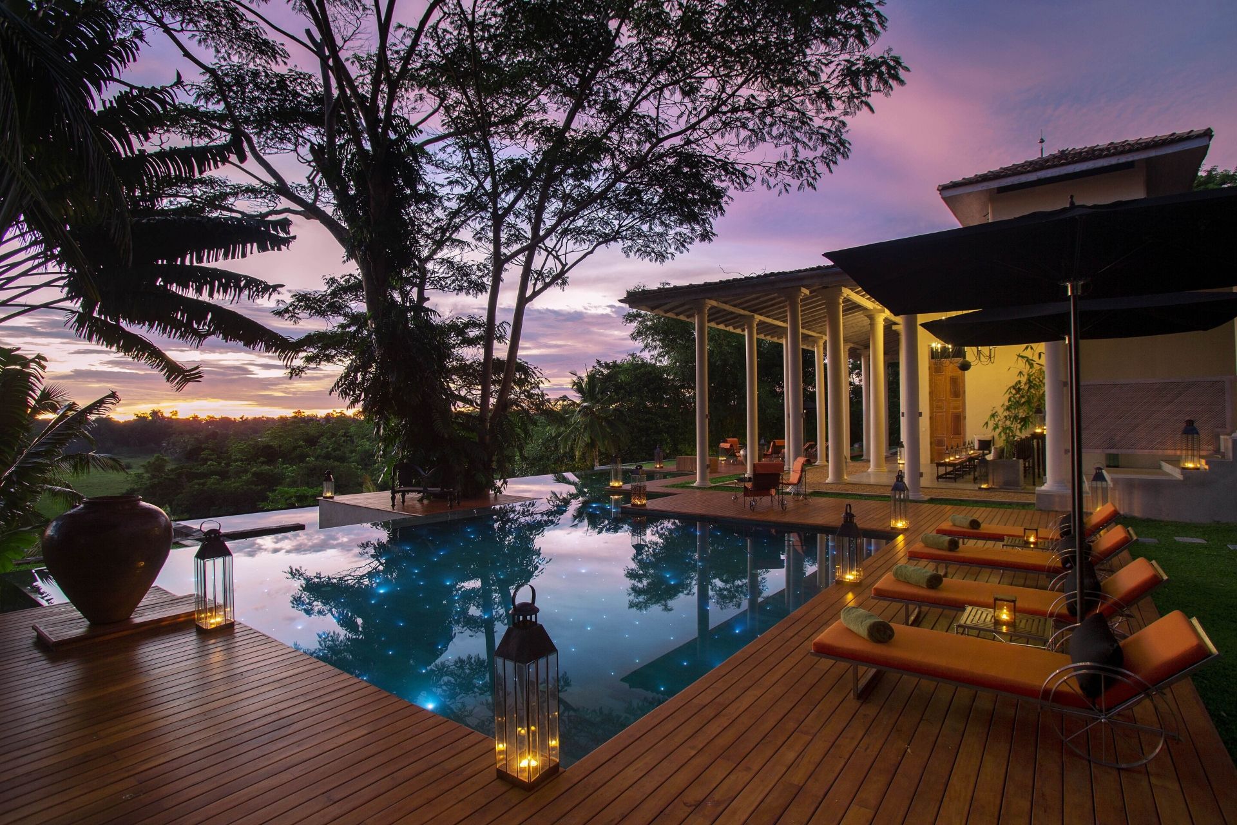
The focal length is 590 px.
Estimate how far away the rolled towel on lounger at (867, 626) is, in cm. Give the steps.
Edge pixels: (841, 610), (891, 639)
Actual size: about 36.7 cm
Apparent size = sqrt((891 - 841)^2 + (639 - 610)^2) = 58 px
Distance = focal length * actual size / apparent size = 590 * 36.7 / 58 = 373.3 cm
